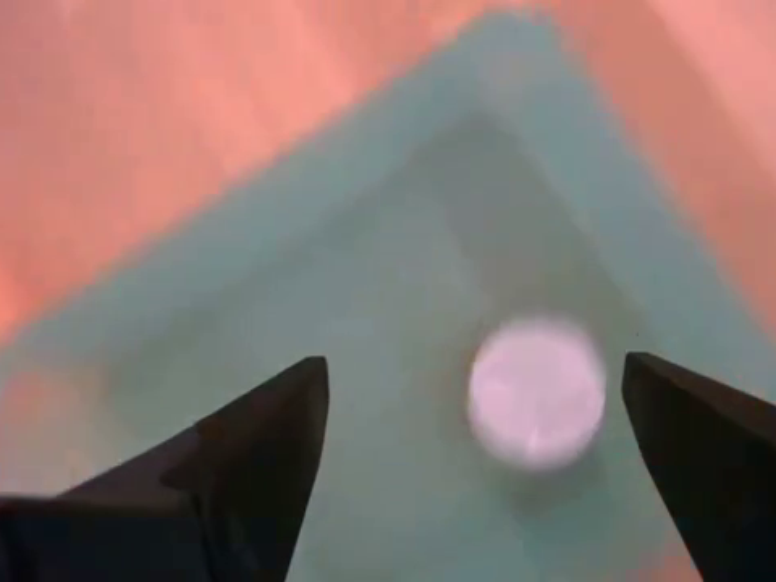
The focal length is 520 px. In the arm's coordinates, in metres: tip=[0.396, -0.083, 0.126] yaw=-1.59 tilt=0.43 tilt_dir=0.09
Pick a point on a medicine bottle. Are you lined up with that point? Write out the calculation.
Medicine bottle: at (537, 393)
Going straight down, the gripper lands at: (472, 361)
Offset right in the picture: about 0.021 m
Offset up in the picture: about -0.011 m
Picture right, in the arm's axes = (cos(yaw), sin(yaw)) = (cos(-1.59), sin(-1.59)) = (-0.019, -1.000)
Picture up, in the arm's axes = (-sin(yaw), cos(yaw)) = (1.000, -0.019)
Move = offset right * picture right + offset up * picture up = 0.021 * (-0.019, -1.000) + (-0.011) * (1.000, -0.019) = (-0.011, -0.021) m
Target = tip + move = (0.396, -0.083) + (-0.011, -0.021) = (0.385, -0.104) m
Length of the move = sqrt((-0.011)^2 + (-0.021)^2) = 0.024 m
Lined up (within 0.02 m)? 0.024 >= 0.02, so no
